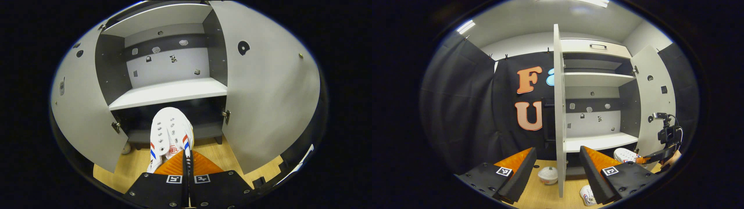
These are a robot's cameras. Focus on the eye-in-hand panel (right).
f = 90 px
**Question:** Tell me the distance from the viewpoint to the white shelf @ x=600, y=141. [millimetres] No need to be exact. Return JSON.
**Answer:** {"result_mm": 504}

**Question:** Between point x=532, y=81 and the small round plush toy @ x=547, y=174, which is nearer the lens? Return JSON.
**Answer:** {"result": "small round plush toy @ x=547, y=174"}

**Question:** Give me the depth of point x=606, y=45. [millimetres] No need to be exact. Return JSON.
**Answer:** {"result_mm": 489}

**Question:** How far away from the viewer does point x=614, y=163 sit (millimetres)? No need to be exact. Return JSON.
**Answer:** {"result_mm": 77}

**Question:** Depth estimate for point x=504, y=75, please. [millimetres] No need to be exact. Return JSON.
**Answer:** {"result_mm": 924}

